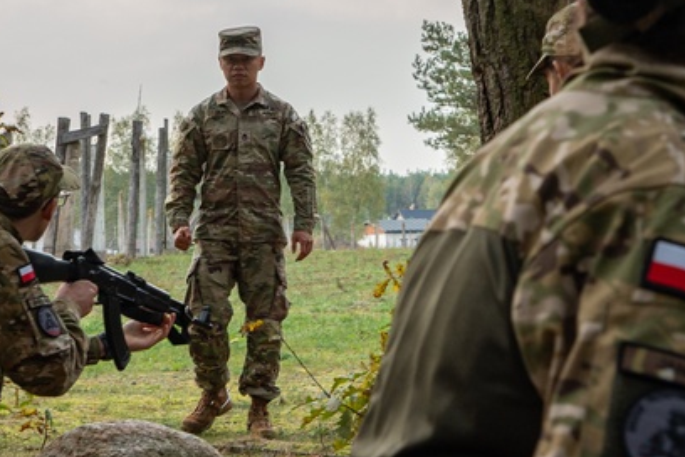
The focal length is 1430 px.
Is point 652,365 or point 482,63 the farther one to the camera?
point 482,63

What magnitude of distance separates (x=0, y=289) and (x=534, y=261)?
370cm

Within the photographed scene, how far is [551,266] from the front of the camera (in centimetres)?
159

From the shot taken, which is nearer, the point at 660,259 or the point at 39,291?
the point at 660,259

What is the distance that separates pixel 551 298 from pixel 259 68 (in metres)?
7.60

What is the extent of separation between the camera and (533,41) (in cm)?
458

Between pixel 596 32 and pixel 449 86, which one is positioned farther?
pixel 449 86

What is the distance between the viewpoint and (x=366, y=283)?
80.5 ft

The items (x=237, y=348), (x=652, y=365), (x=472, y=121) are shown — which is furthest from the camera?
(x=472, y=121)

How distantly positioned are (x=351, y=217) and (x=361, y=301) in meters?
40.7

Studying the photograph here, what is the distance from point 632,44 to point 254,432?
7.25 m

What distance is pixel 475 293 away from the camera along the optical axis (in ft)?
5.43

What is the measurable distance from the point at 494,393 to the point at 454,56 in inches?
1657

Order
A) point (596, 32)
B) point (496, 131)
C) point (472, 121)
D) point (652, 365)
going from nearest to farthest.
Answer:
point (652, 365) < point (596, 32) < point (496, 131) < point (472, 121)

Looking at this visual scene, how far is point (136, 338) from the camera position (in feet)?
19.7

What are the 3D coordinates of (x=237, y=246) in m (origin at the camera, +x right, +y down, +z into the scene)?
(-0.67, 0.11, 9.19)

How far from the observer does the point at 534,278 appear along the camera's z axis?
1.60m

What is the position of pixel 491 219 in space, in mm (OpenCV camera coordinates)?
(172, -11, 1674)

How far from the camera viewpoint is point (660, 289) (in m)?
1.50

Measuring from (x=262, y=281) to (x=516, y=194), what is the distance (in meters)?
7.57

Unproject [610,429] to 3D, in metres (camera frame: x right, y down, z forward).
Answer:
(0.27, 0.21, 1.48)

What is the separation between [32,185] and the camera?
5.15m

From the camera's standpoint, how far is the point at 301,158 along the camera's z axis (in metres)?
9.35
